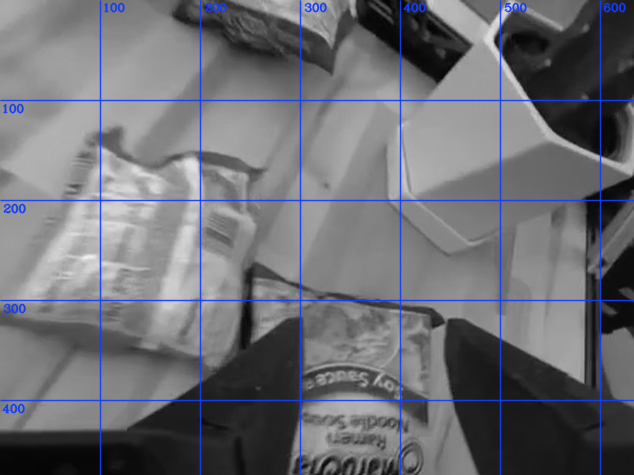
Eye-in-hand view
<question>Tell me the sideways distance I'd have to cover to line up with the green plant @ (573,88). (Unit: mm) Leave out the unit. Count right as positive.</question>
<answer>136</answer>
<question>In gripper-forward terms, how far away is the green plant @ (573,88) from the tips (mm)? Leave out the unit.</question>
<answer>201</answer>
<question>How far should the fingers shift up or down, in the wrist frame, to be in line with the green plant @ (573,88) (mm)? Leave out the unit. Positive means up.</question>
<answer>59</answer>
